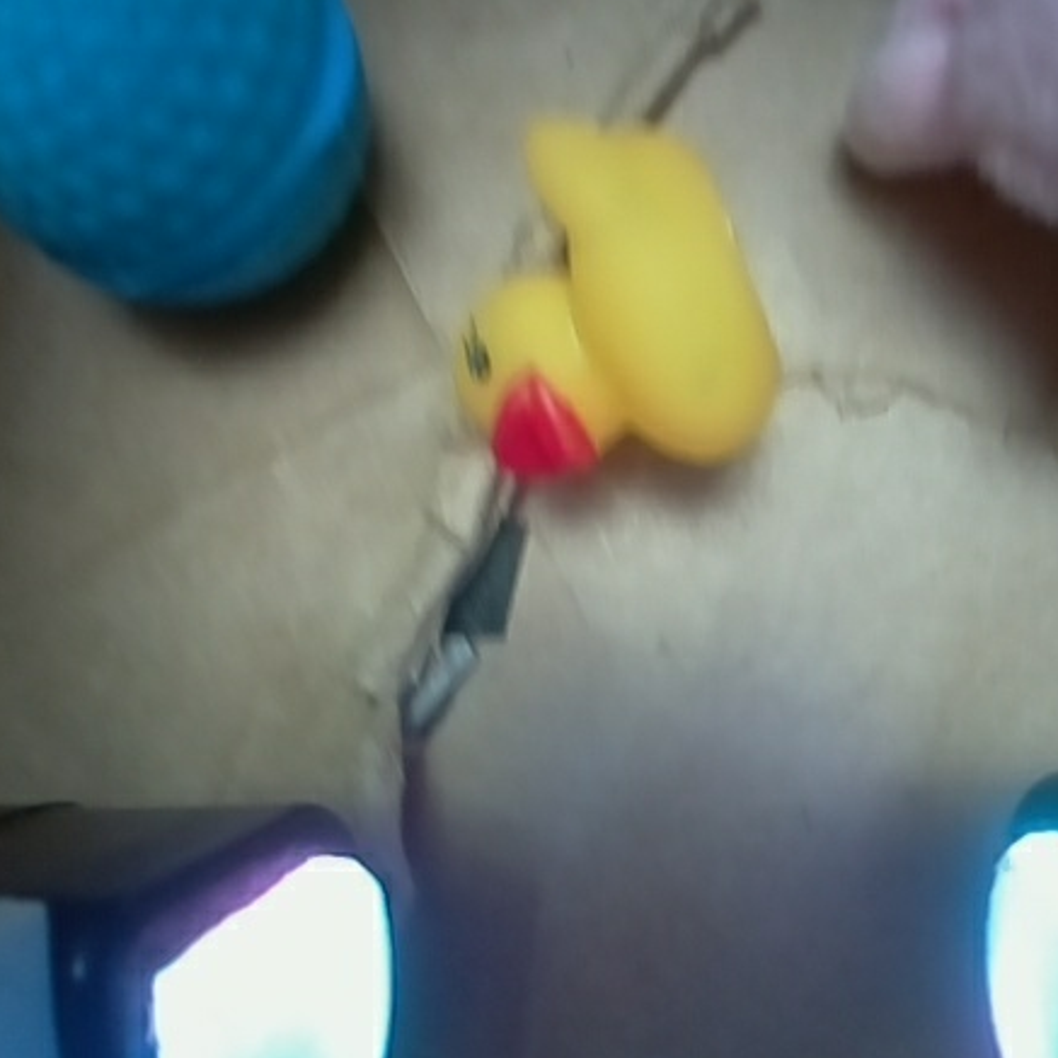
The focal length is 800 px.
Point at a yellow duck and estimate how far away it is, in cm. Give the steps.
Pixel: (647, 342)
Endpoints: (481, 305), (748, 280)
Size in the image = sqrt((748 - 481)**2 + (305 - 280)**2) = 268 px
Physical size ~ 2.7 cm
Depth = focal length * physical size / size in the image = 800 * 2.7 / 268 = 8.1 cm
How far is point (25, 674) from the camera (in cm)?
9.4
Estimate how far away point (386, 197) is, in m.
0.094
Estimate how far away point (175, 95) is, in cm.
6.5
